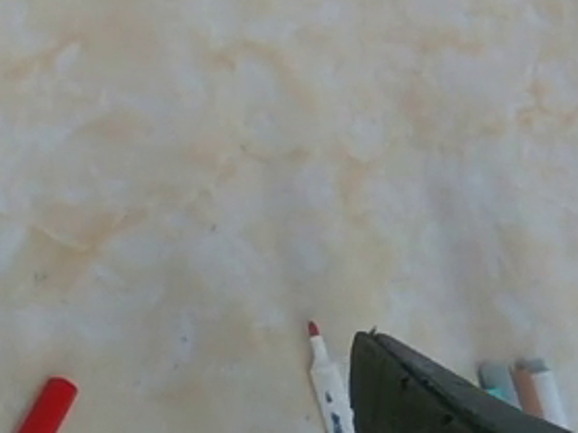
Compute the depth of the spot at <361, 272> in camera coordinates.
Looks like 43.8cm.

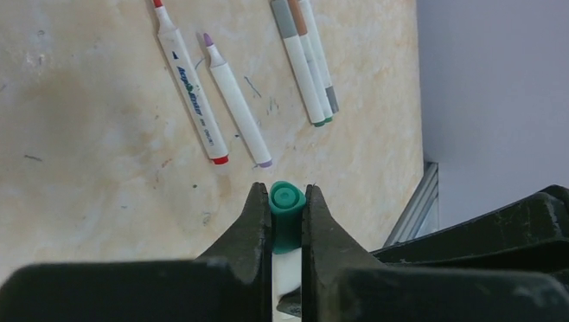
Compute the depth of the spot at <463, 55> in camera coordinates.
Looks like 59.9cm.

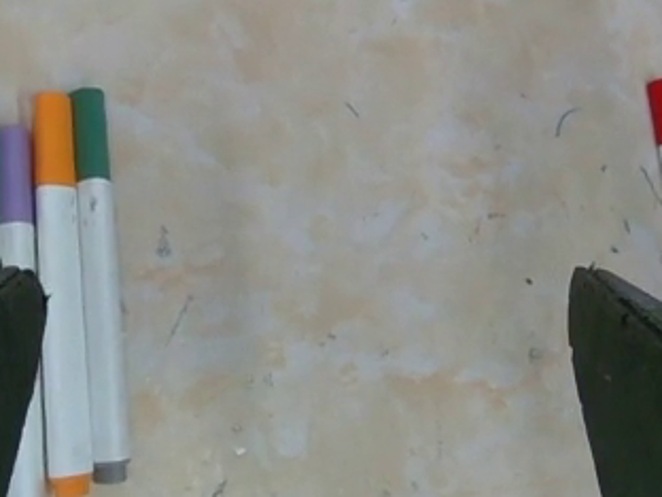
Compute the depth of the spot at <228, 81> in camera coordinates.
Looks like 32.2cm.

